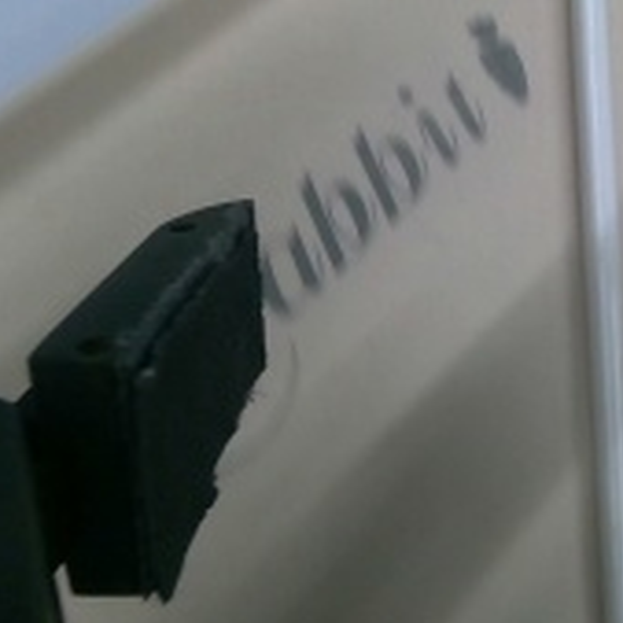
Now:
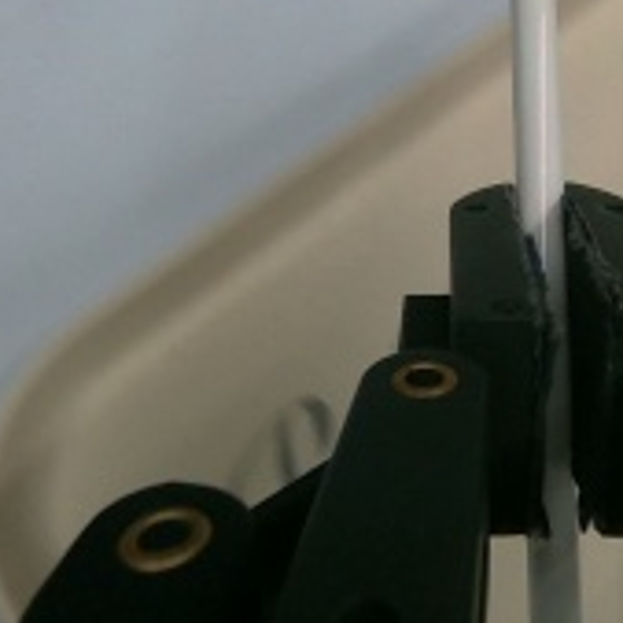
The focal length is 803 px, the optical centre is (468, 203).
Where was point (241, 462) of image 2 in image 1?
hidden
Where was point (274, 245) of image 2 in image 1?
[157, 96]
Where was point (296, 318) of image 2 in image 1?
[187, 173]
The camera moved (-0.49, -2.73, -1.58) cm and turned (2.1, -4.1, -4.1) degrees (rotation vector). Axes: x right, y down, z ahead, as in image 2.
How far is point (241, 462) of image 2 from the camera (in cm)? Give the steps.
Same point in image 1: hidden, so can't triangulate
Depth by eye ≈ 15.4 cm
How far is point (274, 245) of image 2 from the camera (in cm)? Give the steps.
Same point in image 1: (157, 96)
Lens distortion: small
Without the rotation = (157, 96) rotated by (-2.1, 4.1, 4.1) degrees = (230, 109)
Disparity in y = 109 - 245 = -136 px
Pixels from centre = 109 - 203 = -94 px
Depth = (focal length × move down - pixels from centre × move ahead) / disparity = (803 × (-2.73) - (-94) × (-1.58)) / (-136) = (-2192.19 - 148.52) / (-136) = -2340.71 / (-136) = 17.2 cm
